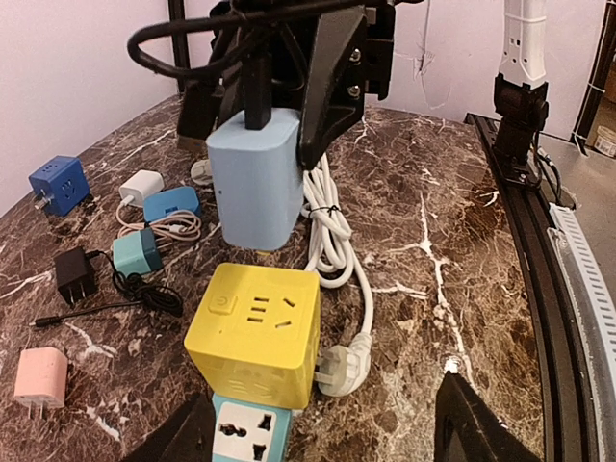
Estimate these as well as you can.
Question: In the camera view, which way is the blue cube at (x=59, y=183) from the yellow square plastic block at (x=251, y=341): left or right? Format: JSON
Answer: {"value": "left"}

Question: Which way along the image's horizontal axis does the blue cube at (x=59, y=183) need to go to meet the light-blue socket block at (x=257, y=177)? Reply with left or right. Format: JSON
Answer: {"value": "right"}

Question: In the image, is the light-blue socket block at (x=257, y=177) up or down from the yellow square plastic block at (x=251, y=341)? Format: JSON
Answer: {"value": "up"}

